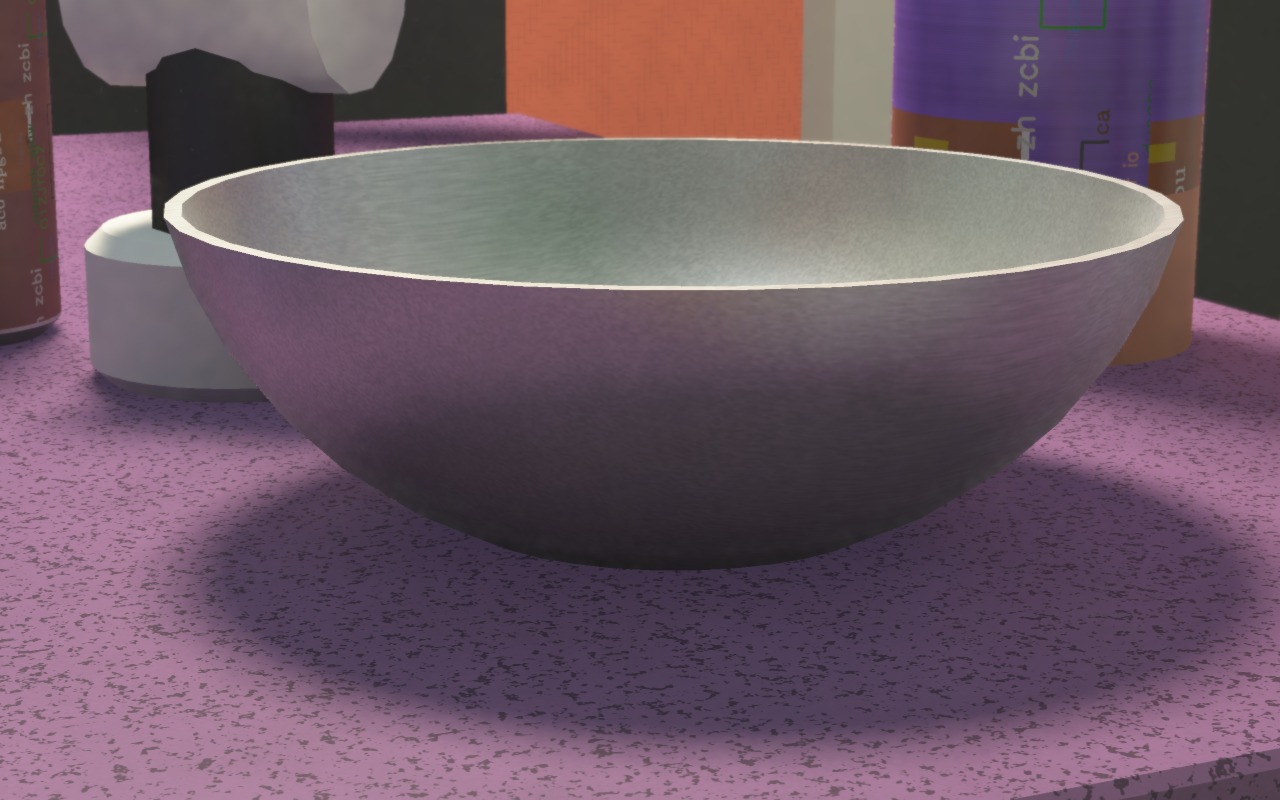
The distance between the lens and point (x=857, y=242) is 51.1 centimeters.
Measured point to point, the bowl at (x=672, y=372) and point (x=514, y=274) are 15.9 centimeters apart.
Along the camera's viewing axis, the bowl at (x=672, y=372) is 35.8 centimeters out.
